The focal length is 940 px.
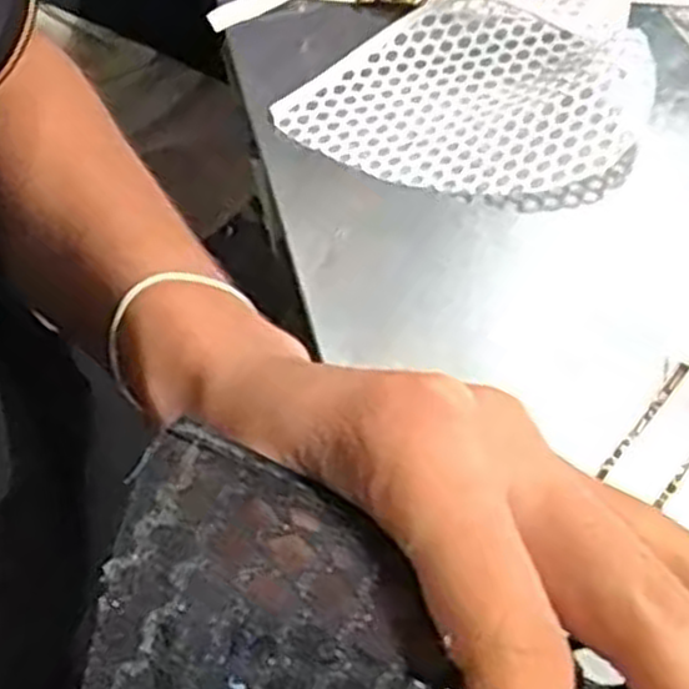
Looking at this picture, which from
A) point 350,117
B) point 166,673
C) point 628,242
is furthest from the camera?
point 350,117

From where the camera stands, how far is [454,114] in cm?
50.9

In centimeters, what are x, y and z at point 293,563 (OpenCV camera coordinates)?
(-0.9, 3.9, 17.4)

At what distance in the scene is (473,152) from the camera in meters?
0.489

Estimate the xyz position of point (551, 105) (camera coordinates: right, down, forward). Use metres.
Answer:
(0.109, -0.126, 0.491)

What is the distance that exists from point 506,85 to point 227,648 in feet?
1.370

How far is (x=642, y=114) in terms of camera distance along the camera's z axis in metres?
0.471

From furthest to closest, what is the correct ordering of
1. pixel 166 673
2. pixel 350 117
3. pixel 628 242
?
pixel 350 117
pixel 628 242
pixel 166 673

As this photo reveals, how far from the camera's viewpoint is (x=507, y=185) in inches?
18.69

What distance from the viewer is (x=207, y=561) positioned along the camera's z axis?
0.549 ft

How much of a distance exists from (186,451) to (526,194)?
0.328m

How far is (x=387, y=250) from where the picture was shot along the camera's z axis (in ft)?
1.534

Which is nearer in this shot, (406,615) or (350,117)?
(406,615)

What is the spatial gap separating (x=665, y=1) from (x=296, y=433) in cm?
45.8

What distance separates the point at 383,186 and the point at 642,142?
0.449ft

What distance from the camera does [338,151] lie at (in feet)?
1.665

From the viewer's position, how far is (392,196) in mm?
483

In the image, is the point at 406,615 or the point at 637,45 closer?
the point at 406,615

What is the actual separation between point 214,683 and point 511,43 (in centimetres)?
44.1

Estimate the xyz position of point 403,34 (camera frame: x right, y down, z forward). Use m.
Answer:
(0.034, -0.178, 0.530)

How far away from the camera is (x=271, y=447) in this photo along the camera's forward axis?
0.633 ft

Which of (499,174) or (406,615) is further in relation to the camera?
(499,174)
